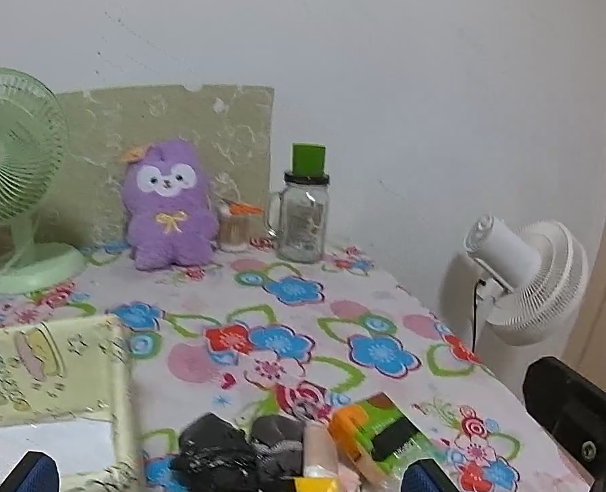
Input: Compare the depth of point <186, 312> and point <271, 201>. Which is farther?
Output: point <271, 201>
Input: Distance of point <271, 201> relative to point <187, 15>?
Output: 383 millimeters
Input: Guess how far point <319, 214> is from the lens.
Output: 666 millimeters
Input: Compare point <80, 146> with point <246, 412>: which one is closer to the camera?
Output: point <246, 412>
